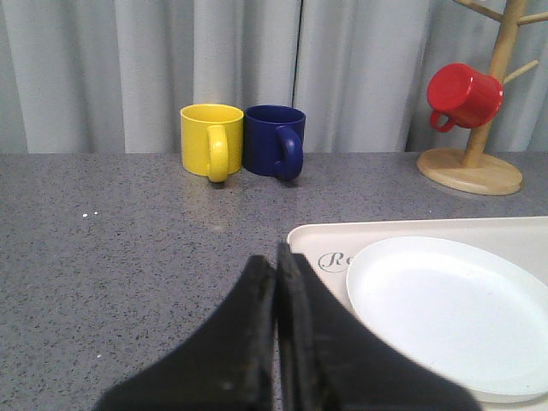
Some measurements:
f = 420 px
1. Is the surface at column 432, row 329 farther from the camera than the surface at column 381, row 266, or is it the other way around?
The surface at column 381, row 266.
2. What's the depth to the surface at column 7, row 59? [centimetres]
57.6 cm.
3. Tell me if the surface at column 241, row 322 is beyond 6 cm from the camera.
Yes.
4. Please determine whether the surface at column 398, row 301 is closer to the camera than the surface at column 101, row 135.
Yes.
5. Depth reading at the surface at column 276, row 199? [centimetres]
54.2 cm.
